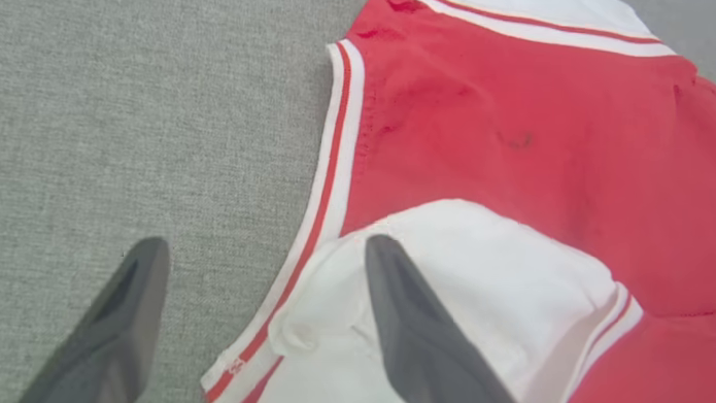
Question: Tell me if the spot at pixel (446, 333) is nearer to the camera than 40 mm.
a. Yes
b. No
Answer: b

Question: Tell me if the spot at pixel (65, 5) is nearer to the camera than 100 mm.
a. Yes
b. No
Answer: b

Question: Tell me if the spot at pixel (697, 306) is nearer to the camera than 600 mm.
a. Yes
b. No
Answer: a

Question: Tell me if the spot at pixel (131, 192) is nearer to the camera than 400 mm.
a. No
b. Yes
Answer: b

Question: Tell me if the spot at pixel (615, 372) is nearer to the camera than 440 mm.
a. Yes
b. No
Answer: a

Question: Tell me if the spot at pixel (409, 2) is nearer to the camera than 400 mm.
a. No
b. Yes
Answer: b

